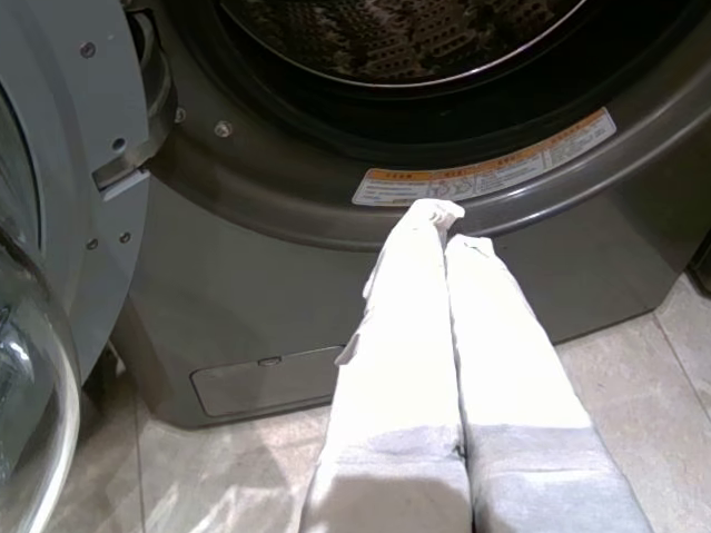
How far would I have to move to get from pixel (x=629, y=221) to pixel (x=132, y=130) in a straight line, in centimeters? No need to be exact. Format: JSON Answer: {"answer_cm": 52}
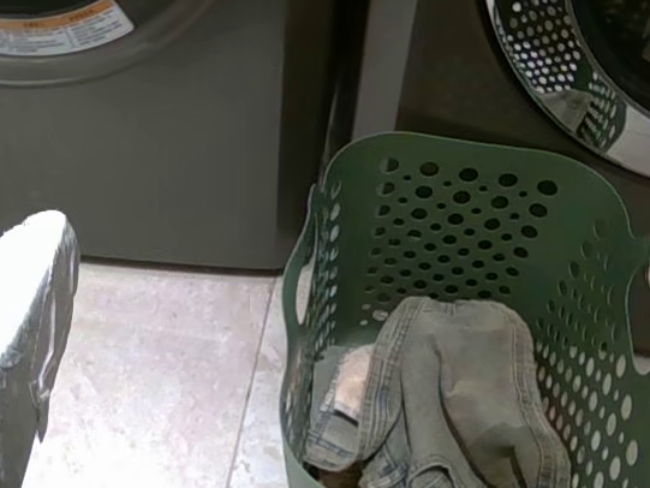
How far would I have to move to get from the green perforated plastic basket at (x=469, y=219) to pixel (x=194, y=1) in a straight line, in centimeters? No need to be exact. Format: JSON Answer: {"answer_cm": 36}
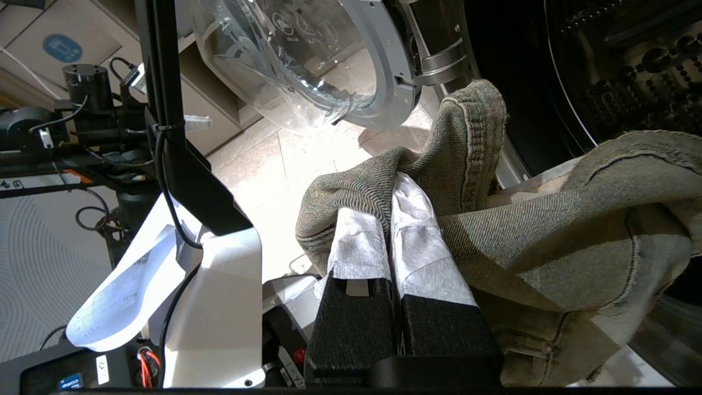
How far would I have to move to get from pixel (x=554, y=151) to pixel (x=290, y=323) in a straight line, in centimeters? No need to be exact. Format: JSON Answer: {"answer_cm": 59}
